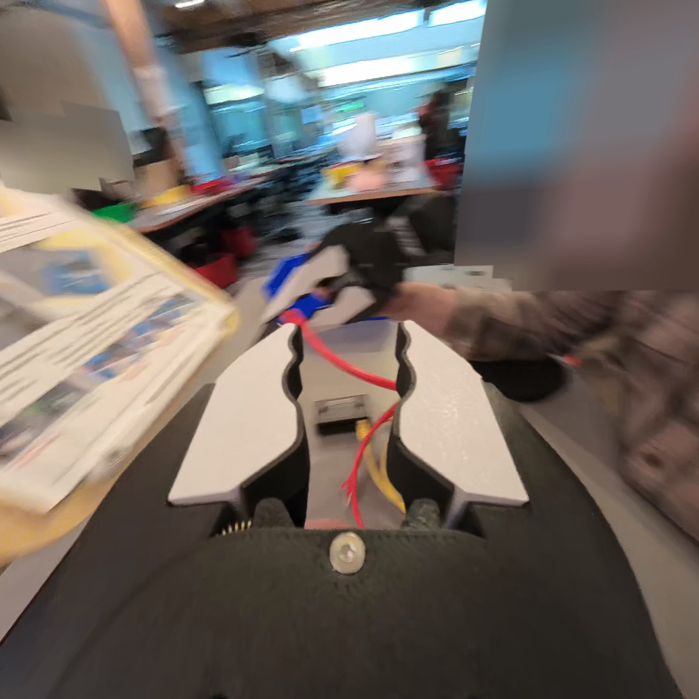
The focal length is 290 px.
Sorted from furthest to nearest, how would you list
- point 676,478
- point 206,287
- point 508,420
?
point 206,287
point 676,478
point 508,420

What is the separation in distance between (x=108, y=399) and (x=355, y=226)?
28.0 centimetres

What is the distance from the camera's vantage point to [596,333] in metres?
0.417

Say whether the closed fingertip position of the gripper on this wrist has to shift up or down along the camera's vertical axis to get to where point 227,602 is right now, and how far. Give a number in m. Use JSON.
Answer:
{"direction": "down", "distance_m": 0.048}

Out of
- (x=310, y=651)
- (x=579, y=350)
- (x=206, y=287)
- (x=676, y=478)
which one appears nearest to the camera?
(x=310, y=651)

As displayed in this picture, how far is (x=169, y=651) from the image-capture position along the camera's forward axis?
0.129 feet

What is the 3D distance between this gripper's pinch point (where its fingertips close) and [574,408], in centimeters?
45.1

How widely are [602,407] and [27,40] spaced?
26.902 feet

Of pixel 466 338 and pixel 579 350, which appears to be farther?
pixel 579 350

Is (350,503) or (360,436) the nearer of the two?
(350,503)

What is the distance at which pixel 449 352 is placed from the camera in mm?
105

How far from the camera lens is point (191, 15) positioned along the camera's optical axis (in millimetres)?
4941

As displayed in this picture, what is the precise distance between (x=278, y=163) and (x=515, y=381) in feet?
18.749

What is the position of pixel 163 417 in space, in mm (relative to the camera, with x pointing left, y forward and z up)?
(182, 287, -66)

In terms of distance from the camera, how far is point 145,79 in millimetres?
3339

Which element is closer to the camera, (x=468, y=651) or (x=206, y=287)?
(x=468, y=651)

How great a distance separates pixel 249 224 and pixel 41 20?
491.8 cm

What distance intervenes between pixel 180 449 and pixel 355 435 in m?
0.385

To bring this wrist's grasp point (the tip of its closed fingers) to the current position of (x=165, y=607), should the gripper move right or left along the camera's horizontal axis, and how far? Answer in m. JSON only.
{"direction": "left", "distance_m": 0.027}

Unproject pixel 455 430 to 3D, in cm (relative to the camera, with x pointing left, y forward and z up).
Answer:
(-2.7, 7.6, -2.1)

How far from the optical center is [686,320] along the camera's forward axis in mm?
292

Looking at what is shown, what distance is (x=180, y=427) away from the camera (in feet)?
0.250

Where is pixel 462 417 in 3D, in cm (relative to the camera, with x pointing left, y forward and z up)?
(-3.1, 7.9, -1.8)

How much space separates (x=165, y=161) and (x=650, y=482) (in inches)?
120.90

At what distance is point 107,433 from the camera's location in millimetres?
250

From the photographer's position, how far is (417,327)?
0.119 meters

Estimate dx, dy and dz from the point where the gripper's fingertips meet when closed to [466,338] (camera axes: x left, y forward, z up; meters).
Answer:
(-0.177, 0.303, 0.006)
